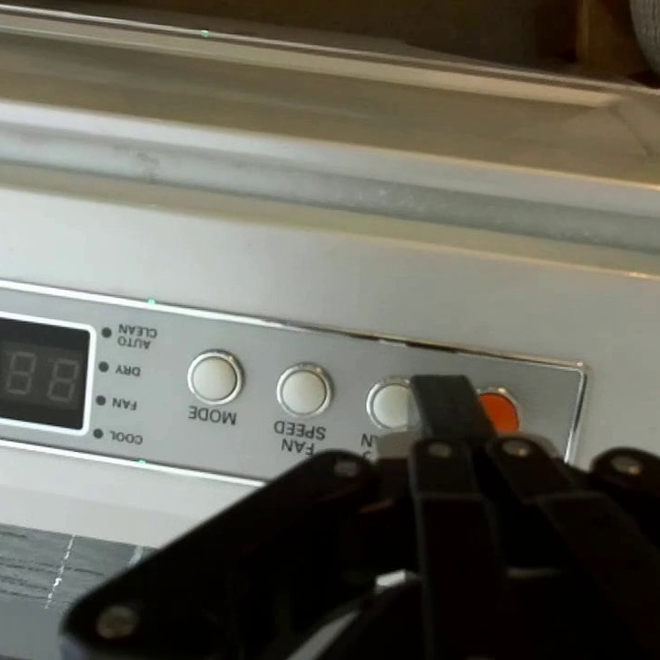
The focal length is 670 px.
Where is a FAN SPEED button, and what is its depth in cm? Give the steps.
Pixel: (305, 390)
Edge pixels: (277, 390), (332, 390)
Span in pixels = 332 - 277 = 55 px
True span ≈ 1.6 cm
Distance from the camera = focal length · true span / span in pixels = 670 · 1.6 / 55 = 19.5 cm
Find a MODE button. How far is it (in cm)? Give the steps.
Pixel: (215, 379)
Edge pixels: (187, 377), (242, 377)
Span in pixels = 242 - 187 = 55 px
True span ≈ 1.6 cm
Distance from the camera = focal length · true span / span in pixels = 670 · 1.6 / 55 = 19.5 cm
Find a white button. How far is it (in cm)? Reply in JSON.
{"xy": [388, 404], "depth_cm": 19.0}
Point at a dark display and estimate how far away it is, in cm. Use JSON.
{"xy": [21, 371], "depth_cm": 19.5}
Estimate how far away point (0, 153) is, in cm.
20.1
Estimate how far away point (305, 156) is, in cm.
19.0
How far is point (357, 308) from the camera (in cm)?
18.7
